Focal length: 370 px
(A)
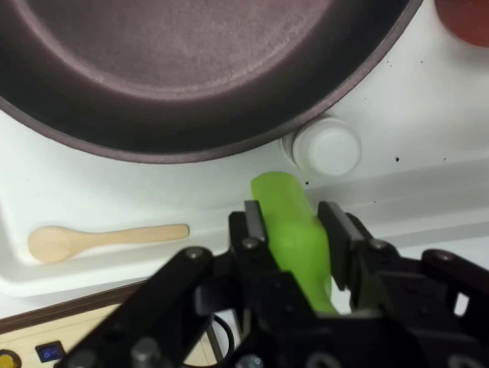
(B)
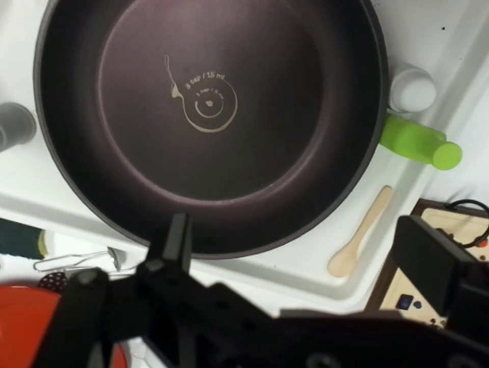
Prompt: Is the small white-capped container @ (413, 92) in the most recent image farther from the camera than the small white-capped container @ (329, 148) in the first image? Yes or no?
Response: Yes.

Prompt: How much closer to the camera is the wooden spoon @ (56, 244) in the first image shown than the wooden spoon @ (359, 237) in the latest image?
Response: 14.3 centimetres.

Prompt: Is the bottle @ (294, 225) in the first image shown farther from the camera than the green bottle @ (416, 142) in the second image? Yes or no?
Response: No.

